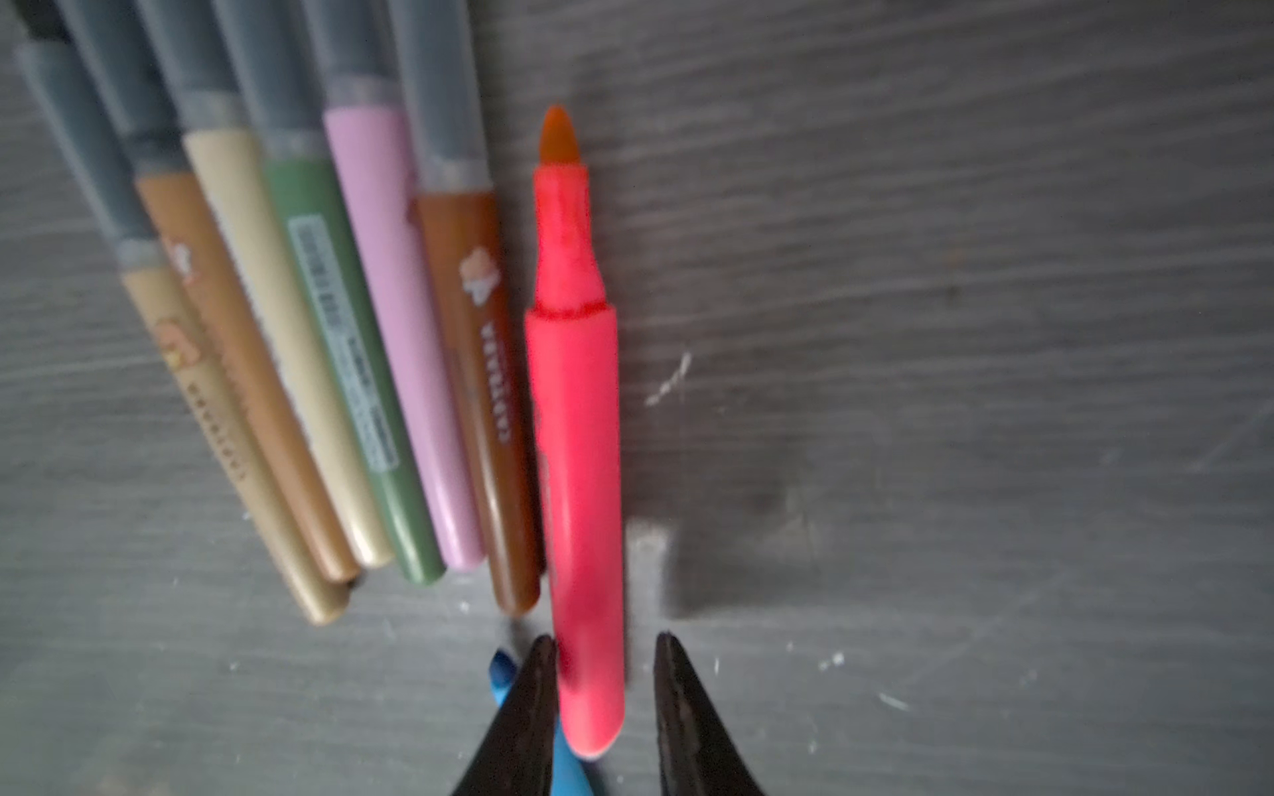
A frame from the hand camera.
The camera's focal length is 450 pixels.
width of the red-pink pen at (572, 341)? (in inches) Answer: 0.6 inches
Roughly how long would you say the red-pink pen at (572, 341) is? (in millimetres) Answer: 121 millimetres
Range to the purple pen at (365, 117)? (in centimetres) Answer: 6.3 centimetres
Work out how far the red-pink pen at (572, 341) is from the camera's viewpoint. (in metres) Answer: 0.068 metres
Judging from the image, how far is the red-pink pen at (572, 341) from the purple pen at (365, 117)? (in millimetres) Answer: 41 millimetres
